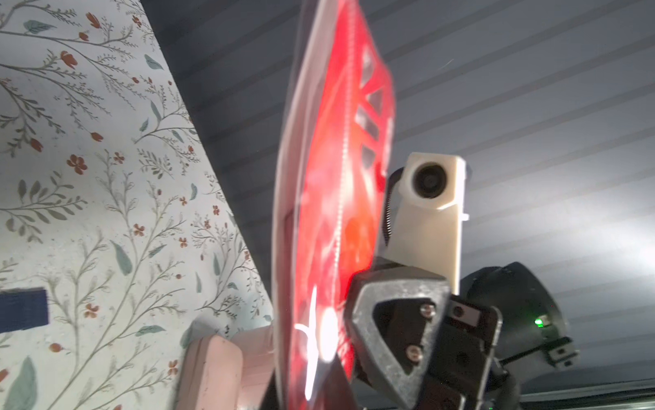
Can you tell how far the spot at pixel 503,192 is from the camera? (Unit: inches) Leave out the unit. Answer: 18.9
how far past the spot at pixel 92,312 is the spot at pixel 612,58, depth-wise
(Unit: inches) Leave out the unit. Answer: 7.9
i need the depth for the spot at pixel 83,399
(Unit: inches) Leave out the unit. Answer: 7.6
Does the camera see the spot at pixel 529,295 from a shorter distance than the spot at pixel 214,258? Reply YES or NO. Answer: YES
What's the depth to the spot at pixel 457,47? (Unit: inches) Leave out the unit. Answer: 16.7
How far are the spot at pixel 503,192 and the spot at pixel 92,312 from each other? (Unit: inches) Leave out the unit. Answer: 22.2
